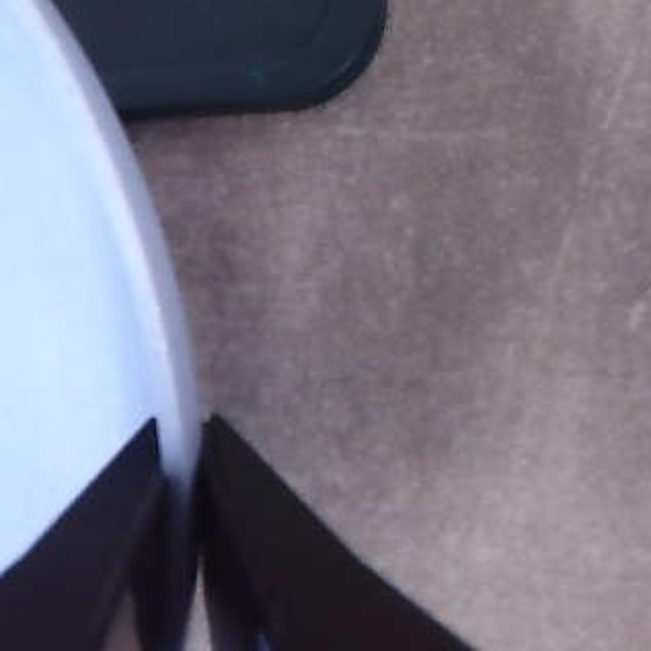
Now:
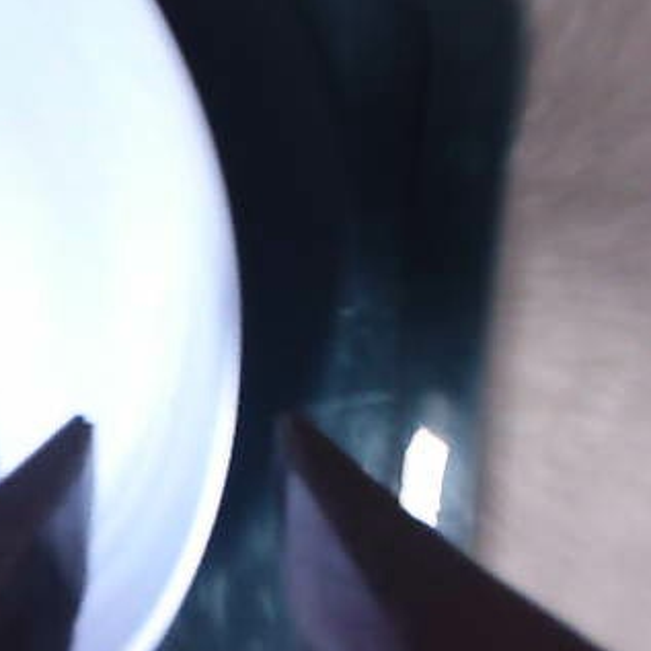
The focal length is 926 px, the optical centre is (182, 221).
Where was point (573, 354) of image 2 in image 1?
out of view
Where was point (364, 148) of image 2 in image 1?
out of view
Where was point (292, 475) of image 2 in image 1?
on the gripper
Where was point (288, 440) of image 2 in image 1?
on the gripper
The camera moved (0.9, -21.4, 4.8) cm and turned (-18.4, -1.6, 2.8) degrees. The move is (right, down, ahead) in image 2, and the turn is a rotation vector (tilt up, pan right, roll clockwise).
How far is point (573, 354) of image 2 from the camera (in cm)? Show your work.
Same point in image 1: out of view, so can't triangulate
Estimated depth: about 14.2 cm
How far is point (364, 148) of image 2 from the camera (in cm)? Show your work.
Same point in image 1: out of view, so can't triangulate
Estimated depth: about 14.9 cm
